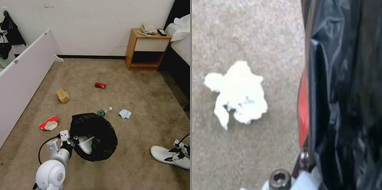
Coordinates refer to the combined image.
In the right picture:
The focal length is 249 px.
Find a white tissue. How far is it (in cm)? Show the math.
Pixel: (237, 94)
Edge pixels: (215, 101), (261, 86)
Apparent size = sqrt((261 - 215)^2 + (101 - 86)^2) = 48 px
Real size: about 7.0 cm
Distance from the camera = focal length * real size / apparent size = 249 * 7.0 / 48 = 36.3 cm
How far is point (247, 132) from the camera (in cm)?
38.2
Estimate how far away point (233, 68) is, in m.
0.38
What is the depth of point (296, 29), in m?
0.51
